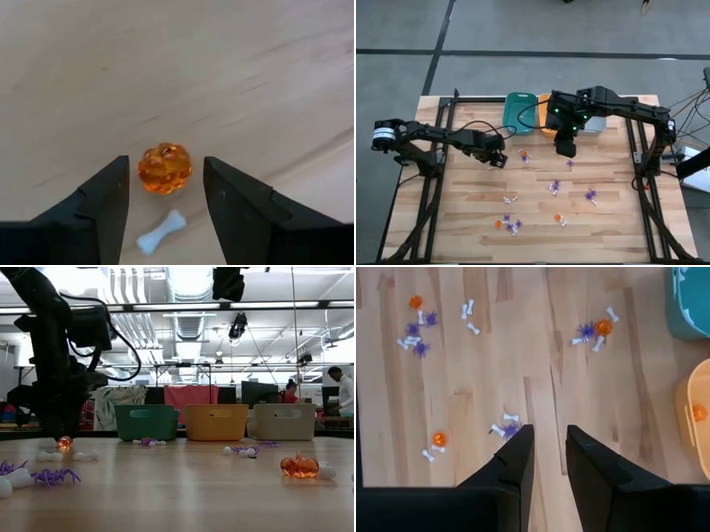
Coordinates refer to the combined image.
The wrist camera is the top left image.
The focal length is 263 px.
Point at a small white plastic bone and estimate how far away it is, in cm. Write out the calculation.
Location: (160, 232)
Edges: (139, 250), (182, 215)
Span in pixels = √((182 - 139)² + (250 - 215)²) = 55 px
Real span ≈ 2.7 cm
Distance = focal length · real span / span in pixels = 263 · 2.7 / 55 = 12.9 cm
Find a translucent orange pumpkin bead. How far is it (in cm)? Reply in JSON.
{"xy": [164, 168], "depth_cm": 10.7}
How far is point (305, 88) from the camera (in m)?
0.12
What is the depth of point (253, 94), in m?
0.12
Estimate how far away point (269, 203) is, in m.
0.07
